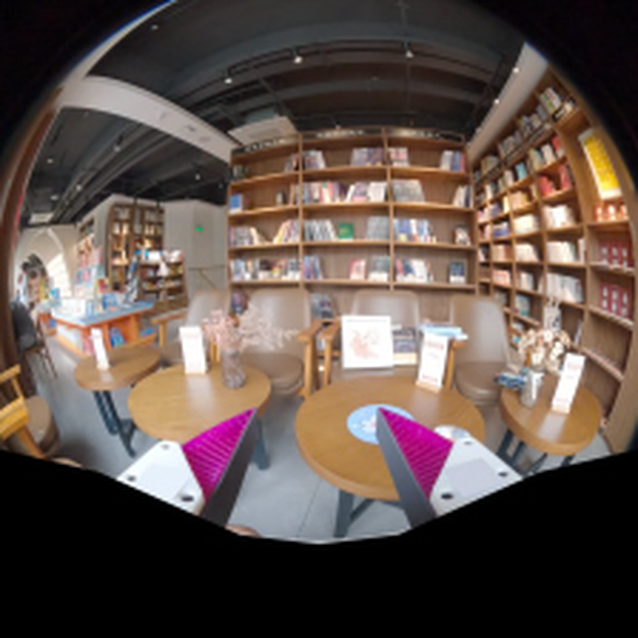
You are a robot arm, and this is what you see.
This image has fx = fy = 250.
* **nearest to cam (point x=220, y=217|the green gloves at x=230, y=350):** Not in view
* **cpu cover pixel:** Not visible
* **round wooden table position in the image:** x=334, y=445
